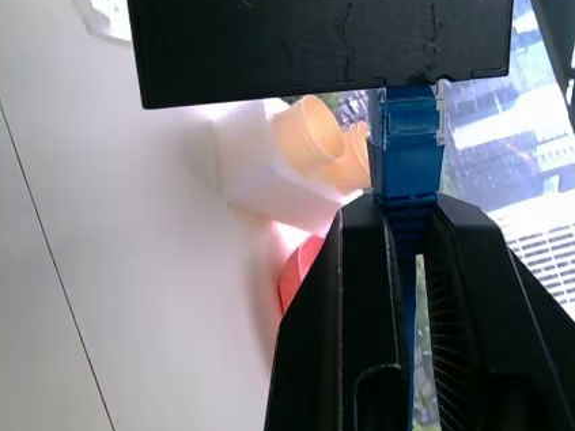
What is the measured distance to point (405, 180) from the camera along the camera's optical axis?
8.4 centimetres

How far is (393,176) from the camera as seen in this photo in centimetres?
8.4

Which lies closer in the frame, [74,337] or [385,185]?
[385,185]

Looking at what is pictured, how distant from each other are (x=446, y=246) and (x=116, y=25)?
0.37m

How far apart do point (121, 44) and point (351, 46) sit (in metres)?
0.35

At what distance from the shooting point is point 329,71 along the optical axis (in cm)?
7.4

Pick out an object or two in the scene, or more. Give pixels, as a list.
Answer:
- blue Ethernet cable (408, 144)

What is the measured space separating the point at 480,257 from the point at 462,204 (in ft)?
0.05

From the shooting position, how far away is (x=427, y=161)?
8.2cm

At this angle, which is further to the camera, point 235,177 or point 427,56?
point 235,177

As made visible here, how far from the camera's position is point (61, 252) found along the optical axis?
0.849 ft

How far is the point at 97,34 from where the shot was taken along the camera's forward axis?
0.36 metres

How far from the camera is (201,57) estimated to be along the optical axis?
2.78 inches

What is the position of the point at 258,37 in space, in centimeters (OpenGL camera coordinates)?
(-0.4, 2.4, -7.0)

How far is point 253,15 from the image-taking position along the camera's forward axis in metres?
0.07

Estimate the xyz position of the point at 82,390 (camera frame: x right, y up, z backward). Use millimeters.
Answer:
(-88, -75, -240)

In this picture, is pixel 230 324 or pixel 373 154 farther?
pixel 230 324

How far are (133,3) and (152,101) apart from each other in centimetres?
1.3
